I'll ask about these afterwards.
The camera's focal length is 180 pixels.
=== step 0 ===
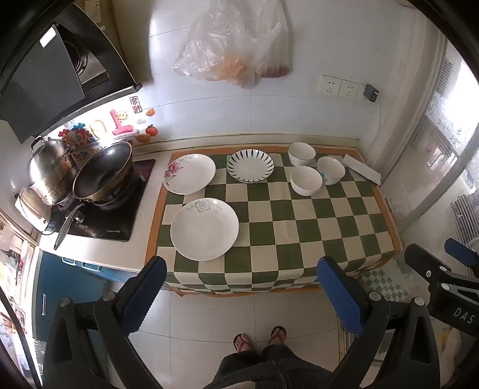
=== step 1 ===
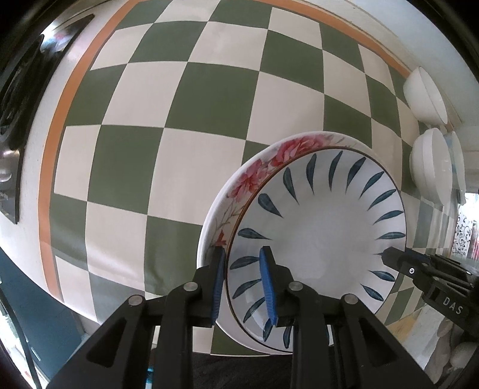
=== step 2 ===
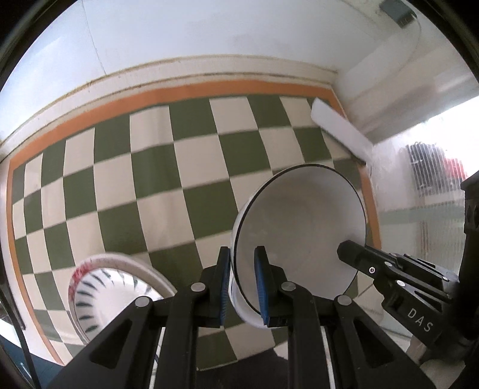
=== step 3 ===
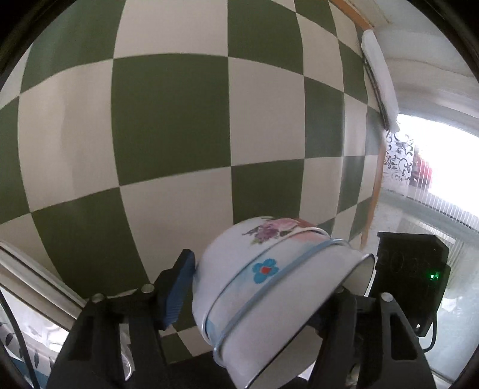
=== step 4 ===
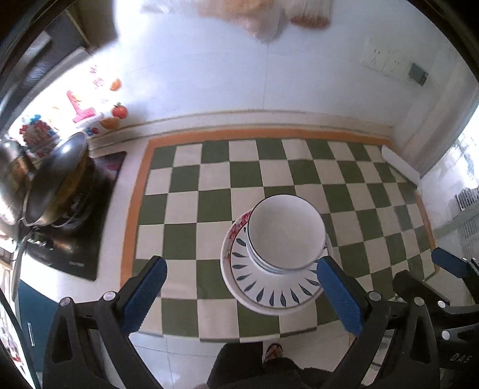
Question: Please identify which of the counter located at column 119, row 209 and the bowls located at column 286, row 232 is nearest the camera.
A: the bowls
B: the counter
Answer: A: the bowls

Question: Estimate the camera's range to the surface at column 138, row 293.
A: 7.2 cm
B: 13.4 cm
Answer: A: 7.2 cm

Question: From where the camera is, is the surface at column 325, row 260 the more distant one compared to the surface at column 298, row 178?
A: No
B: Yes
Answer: A: No

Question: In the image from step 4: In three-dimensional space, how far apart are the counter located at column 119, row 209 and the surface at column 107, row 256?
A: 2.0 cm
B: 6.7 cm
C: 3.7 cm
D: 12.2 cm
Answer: D: 12.2 cm

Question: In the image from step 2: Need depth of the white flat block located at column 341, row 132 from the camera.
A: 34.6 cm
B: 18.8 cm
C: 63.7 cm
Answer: A: 34.6 cm

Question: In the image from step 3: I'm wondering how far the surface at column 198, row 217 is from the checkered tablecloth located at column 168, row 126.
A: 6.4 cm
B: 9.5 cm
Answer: A: 6.4 cm

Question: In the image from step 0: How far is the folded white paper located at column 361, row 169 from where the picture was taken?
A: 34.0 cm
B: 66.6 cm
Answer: B: 66.6 cm

